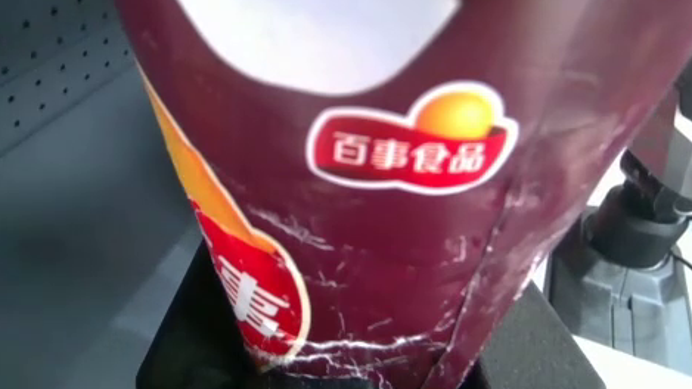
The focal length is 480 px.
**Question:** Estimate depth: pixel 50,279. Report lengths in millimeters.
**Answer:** roughly 294 millimeters

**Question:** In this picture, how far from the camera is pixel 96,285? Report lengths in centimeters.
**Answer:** roughly 30 centimeters

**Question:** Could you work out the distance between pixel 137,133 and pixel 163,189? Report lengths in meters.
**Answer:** roughly 0.06 meters

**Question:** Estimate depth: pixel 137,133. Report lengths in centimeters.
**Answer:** roughly 40 centimeters

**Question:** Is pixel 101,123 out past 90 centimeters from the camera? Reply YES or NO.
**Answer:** NO

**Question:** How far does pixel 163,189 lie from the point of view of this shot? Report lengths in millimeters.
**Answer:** roughly 372 millimeters

